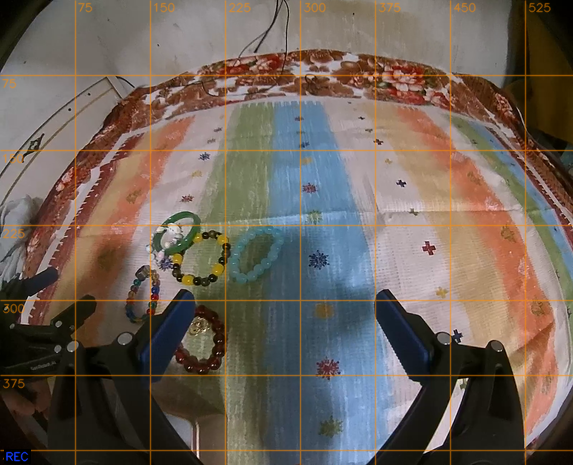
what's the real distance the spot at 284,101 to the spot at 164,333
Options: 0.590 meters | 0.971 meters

0.590 meters

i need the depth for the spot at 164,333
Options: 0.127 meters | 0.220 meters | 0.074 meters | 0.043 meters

0.074 meters

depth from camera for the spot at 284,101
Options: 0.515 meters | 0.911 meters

0.515 meters

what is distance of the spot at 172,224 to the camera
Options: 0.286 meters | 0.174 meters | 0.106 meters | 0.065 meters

0.286 meters

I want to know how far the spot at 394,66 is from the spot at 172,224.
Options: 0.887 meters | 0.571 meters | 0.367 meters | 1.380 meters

0.887 meters

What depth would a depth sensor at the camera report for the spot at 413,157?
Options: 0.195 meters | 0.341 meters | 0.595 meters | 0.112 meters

0.341 meters

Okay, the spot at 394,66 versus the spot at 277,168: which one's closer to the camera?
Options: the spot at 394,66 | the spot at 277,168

the spot at 277,168

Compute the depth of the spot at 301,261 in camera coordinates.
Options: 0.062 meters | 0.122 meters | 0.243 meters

0.243 meters

